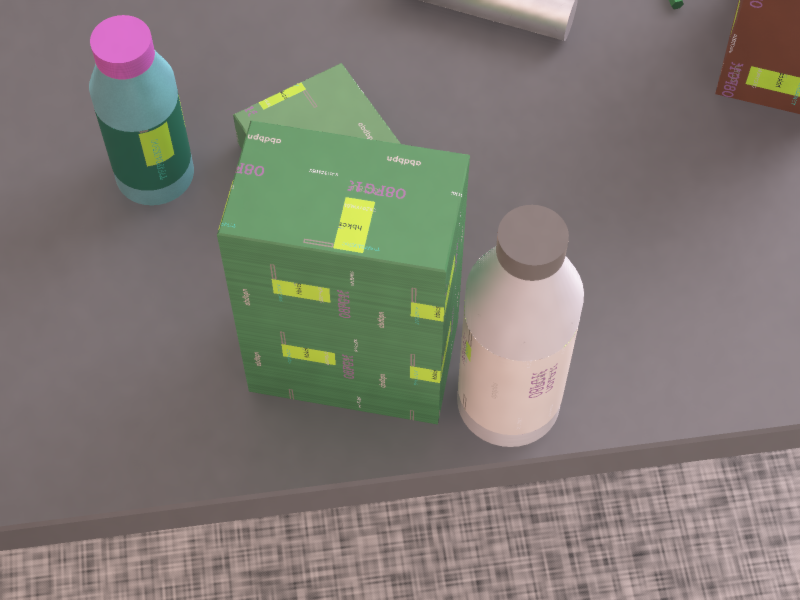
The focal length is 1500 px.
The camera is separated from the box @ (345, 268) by sixty-four centimetres.
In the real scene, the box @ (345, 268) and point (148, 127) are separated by eighteen centimetres, point to point.
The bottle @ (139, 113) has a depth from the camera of seventy-six centimetres.
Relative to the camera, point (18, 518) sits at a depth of seventy-four centimetres.
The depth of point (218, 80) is eighty-seven centimetres.
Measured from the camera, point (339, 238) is sixty-four centimetres away.
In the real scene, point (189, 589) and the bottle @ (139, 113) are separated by seventy-six centimetres, point to point.
